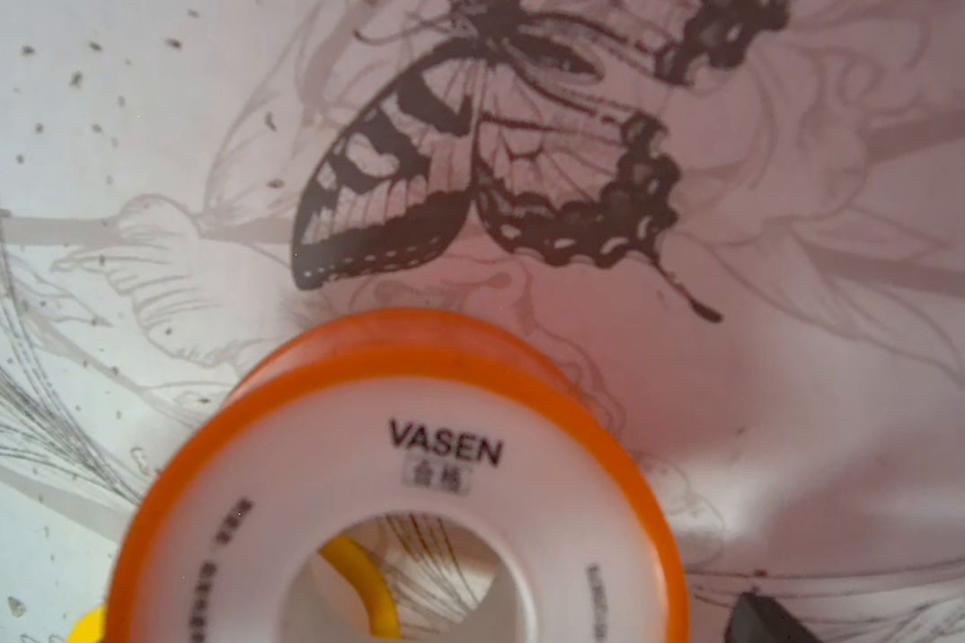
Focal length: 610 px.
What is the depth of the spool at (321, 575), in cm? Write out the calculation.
Physical span ≈ 7.0 cm
Endpoints: (112, 577), (681, 572)
Span in the image = sqrt((681 - 112)^2 + (577 - 572)^2) = 569 px
Depth = focal length * physical span / span in the image = 610 * 7.0 / 569 = 7.5 cm
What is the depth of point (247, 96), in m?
0.093
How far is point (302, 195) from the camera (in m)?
0.097
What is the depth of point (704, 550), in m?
0.103
